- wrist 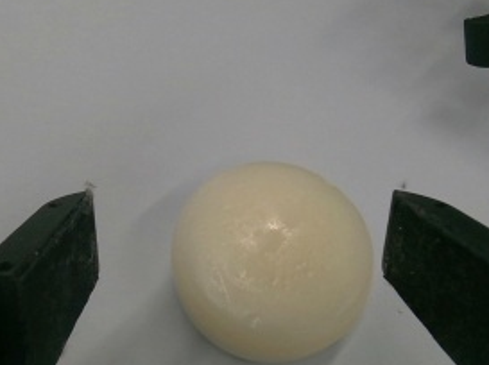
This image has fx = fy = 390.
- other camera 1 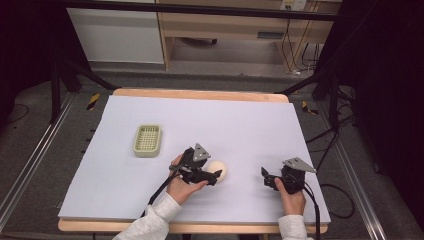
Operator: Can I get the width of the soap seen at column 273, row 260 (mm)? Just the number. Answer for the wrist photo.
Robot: 63
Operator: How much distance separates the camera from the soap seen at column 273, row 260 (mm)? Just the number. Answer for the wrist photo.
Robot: 115
